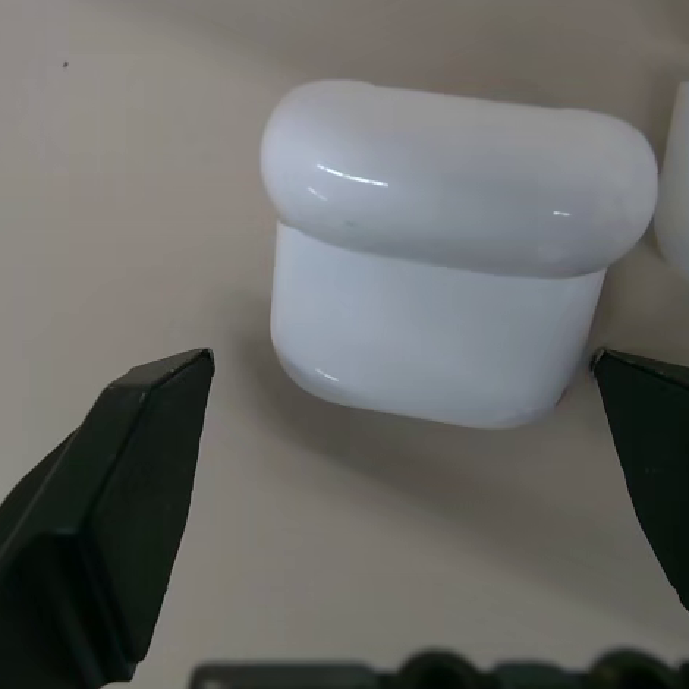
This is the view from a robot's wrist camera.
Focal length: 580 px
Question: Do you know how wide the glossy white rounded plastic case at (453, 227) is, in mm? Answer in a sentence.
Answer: The width across the glossy white rounded plastic case at (453, 227) works out to 46 mm.

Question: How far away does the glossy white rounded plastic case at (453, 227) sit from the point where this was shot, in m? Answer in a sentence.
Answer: From the lens, the glossy white rounded plastic case at (453, 227) is about 0.068 m away.

